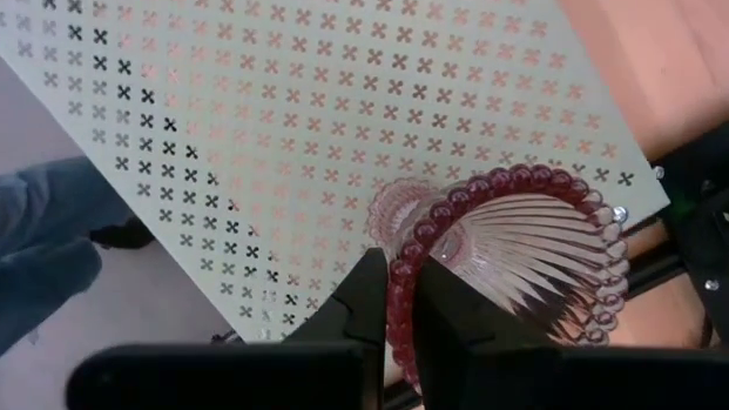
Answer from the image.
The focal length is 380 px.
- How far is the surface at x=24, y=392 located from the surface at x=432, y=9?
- roughly 188.2 cm
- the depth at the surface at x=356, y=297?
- Maybe 7.5 cm.
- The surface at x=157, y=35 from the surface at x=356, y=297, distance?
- They're about 16.0 cm apart.
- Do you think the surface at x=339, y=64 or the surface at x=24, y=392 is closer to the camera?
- It looks like the surface at x=339, y=64 is nearer.
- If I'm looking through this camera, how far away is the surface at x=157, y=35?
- Maybe 16.8 cm.
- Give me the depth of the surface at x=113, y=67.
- Approximately 17.2 cm.
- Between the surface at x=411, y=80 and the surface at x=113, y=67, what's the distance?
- Just about 13.6 cm.
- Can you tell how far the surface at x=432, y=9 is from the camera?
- About 16.2 cm.
